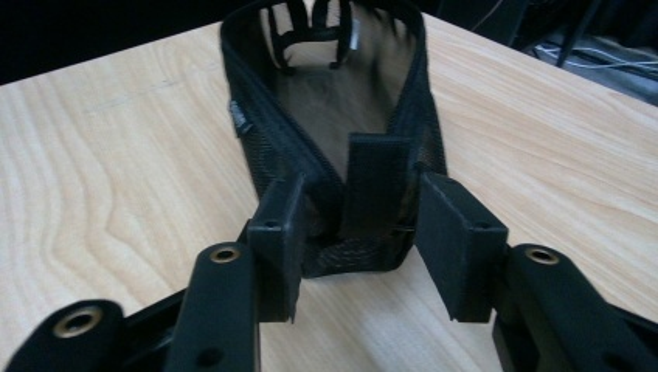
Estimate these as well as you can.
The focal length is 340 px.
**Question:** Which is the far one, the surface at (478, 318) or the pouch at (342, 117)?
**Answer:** The more distant is the pouch at (342, 117).

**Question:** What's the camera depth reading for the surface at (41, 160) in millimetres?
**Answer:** I'd say 214 mm.

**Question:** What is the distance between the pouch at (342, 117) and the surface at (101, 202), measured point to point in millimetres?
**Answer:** Somewhere around 156 mm.

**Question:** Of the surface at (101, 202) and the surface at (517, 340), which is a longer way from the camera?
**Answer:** The surface at (101, 202) is further.

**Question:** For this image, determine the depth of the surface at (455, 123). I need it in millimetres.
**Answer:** Approximately 242 mm.

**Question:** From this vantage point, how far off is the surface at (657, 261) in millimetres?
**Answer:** That's 169 mm.

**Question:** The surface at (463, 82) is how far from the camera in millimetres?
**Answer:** 278 mm, roughly.

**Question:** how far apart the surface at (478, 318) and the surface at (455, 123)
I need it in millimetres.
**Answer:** About 189 mm, straight-line.

